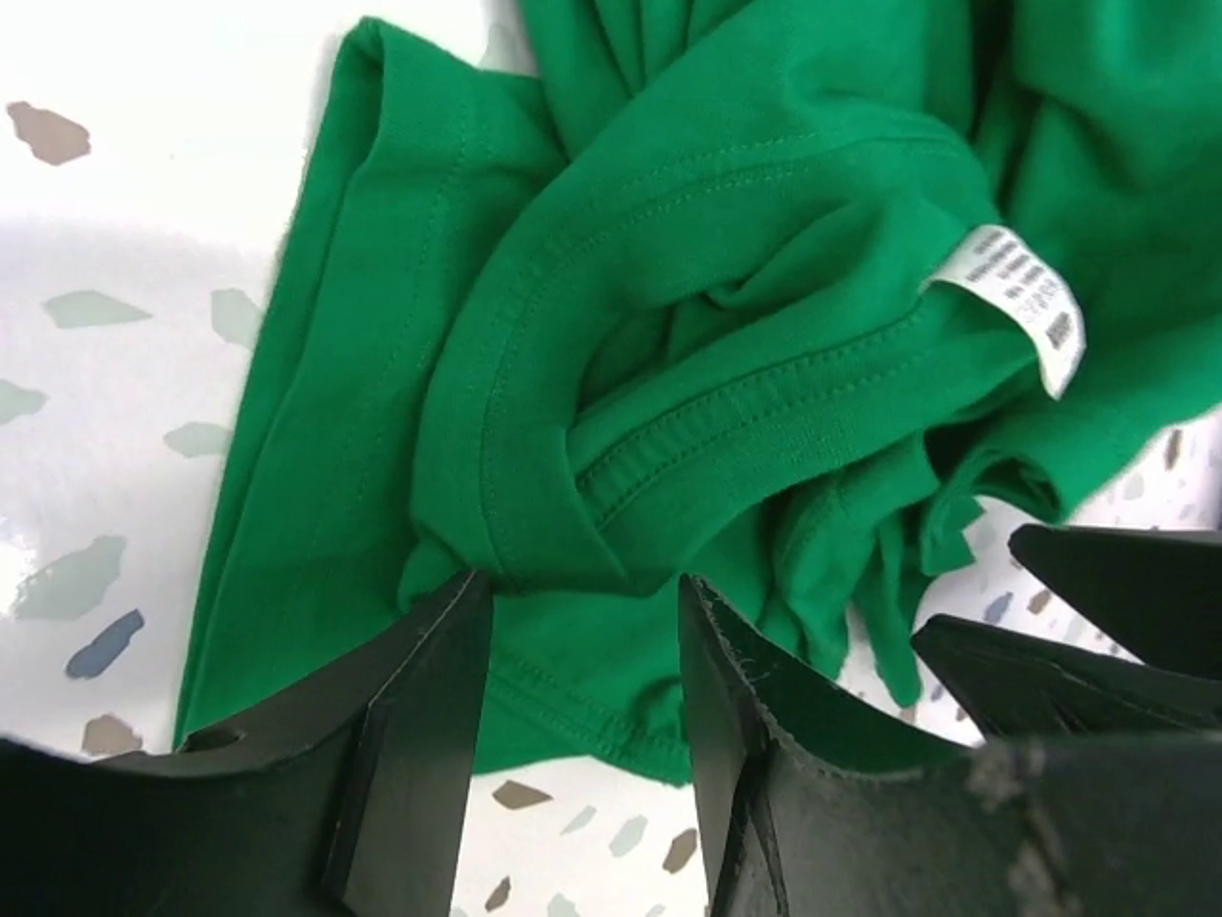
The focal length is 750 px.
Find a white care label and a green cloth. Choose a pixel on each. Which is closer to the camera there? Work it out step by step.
White care label: pixel (995, 266), depth: about 13.0 cm
Green cloth: pixel (608, 335), depth: about 15.7 cm
Depths: 13.0 < 15.7
Closer to the camera: white care label
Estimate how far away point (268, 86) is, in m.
0.14
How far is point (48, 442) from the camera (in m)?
0.13
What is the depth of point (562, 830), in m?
0.21
